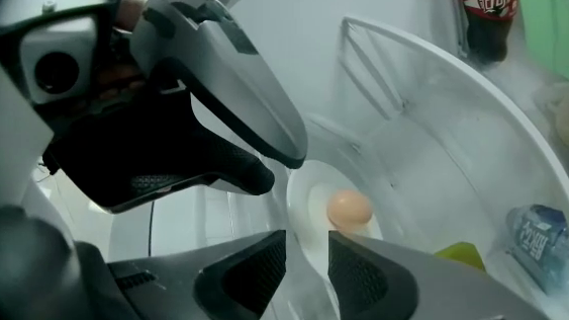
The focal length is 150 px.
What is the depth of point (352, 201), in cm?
14.0
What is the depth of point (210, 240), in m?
0.19
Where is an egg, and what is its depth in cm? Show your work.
Position in the image: (349, 208)
Endpoints: (327, 211), (372, 211)
Size in pixels = 372 - 327 = 45 px
Physical size ≈ 4.4 cm
Depth = focal length × physical size / size in pixels = 150 × 4.4 / 45 = 14.7 cm
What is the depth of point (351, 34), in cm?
17.0
